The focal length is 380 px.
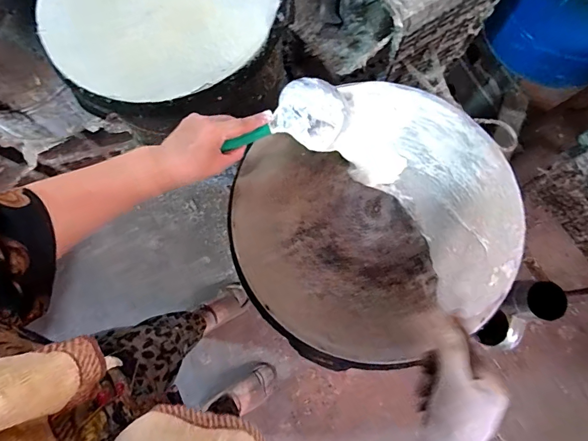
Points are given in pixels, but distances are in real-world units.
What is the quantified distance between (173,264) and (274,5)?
1050 millimetres

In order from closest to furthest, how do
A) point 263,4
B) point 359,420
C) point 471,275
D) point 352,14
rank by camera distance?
point 471,275
point 263,4
point 352,14
point 359,420

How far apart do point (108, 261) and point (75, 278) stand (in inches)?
4.80

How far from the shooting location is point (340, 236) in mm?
505

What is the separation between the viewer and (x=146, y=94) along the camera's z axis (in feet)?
1.903

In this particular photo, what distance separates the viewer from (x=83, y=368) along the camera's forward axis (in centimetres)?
22.1

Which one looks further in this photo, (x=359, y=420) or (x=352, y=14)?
(x=359, y=420)

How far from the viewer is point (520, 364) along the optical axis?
1.288 m

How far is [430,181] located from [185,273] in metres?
1.094

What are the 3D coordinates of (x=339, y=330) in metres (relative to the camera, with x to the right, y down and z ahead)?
(0.058, 0.142, 0.484)

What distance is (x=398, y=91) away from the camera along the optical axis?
545 mm

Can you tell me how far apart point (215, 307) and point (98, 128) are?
27.15 inches

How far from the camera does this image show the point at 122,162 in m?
0.450

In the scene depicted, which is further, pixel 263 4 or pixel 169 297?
pixel 169 297

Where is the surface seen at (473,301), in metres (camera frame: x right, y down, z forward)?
(0.229, 0.103, 0.480)

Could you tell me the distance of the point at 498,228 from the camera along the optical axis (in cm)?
49.3

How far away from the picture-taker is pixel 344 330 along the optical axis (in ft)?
1.588

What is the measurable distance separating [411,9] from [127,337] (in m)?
0.791

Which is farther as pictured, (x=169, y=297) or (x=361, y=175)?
(x=169, y=297)

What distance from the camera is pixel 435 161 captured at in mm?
518

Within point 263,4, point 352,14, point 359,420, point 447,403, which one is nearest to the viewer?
point 447,403

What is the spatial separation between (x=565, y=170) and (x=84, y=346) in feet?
3.089

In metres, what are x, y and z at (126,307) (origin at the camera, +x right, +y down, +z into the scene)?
(-0.591, 0.309, 1.334)
